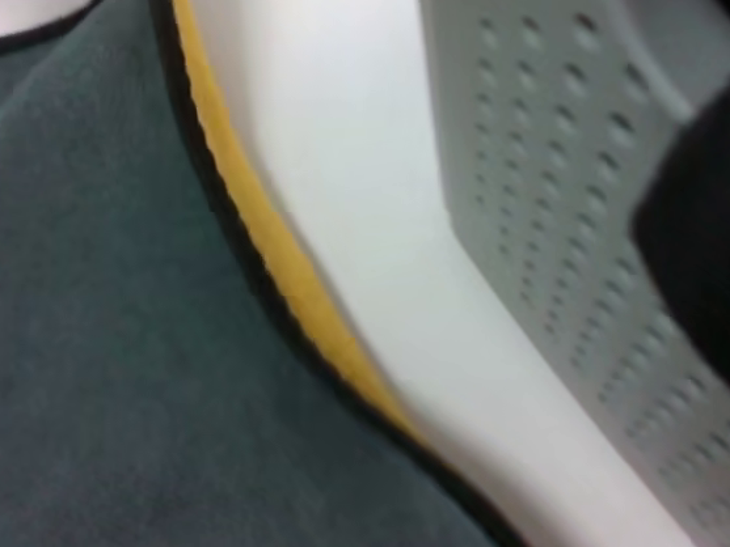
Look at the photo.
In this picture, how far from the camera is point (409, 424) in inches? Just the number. 9.1
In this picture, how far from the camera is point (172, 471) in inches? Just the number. 9.2
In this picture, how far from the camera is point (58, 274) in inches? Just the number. 10.4
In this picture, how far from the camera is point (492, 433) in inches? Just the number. 9.1
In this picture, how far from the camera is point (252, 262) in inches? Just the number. 9.9
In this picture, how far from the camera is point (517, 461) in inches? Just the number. 8.9
